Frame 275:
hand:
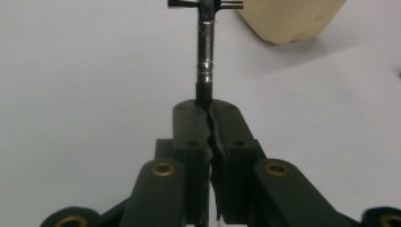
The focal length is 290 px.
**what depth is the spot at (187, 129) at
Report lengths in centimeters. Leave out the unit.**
9.0

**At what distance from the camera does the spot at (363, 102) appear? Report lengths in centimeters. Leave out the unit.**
26.8

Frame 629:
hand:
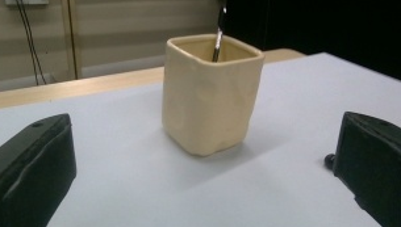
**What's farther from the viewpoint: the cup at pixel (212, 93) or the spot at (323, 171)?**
spot at (323, 171)

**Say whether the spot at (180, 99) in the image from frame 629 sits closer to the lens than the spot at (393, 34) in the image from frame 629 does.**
Yes

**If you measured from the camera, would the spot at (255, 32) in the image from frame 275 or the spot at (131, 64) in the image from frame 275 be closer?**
spot at (131, 64) in the image from frame 275

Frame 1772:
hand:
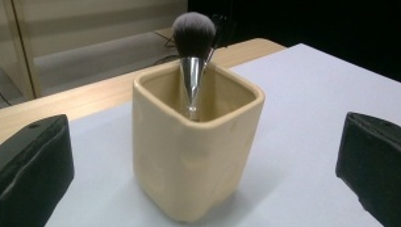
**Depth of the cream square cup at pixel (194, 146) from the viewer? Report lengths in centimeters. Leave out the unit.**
18.3

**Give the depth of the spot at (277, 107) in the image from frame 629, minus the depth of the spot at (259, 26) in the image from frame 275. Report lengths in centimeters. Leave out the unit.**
15.6

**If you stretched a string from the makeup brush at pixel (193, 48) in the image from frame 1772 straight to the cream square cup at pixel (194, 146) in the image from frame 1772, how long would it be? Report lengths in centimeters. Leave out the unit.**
8.4

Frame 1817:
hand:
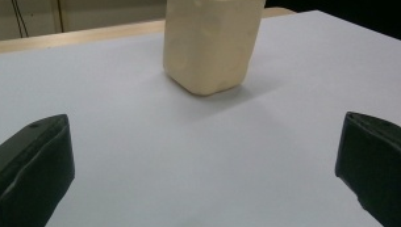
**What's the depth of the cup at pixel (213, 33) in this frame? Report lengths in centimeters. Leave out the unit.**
26.6

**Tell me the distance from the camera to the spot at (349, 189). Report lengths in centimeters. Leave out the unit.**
24.1

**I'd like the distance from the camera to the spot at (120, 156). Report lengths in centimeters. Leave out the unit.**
22.9

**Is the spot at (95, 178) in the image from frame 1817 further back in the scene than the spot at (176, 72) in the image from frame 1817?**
No

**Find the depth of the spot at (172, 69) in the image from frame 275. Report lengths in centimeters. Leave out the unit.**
24.0

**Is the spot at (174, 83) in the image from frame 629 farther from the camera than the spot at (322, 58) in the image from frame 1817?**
No

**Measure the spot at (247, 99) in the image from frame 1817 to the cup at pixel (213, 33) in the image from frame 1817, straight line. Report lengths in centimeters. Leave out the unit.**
9.5

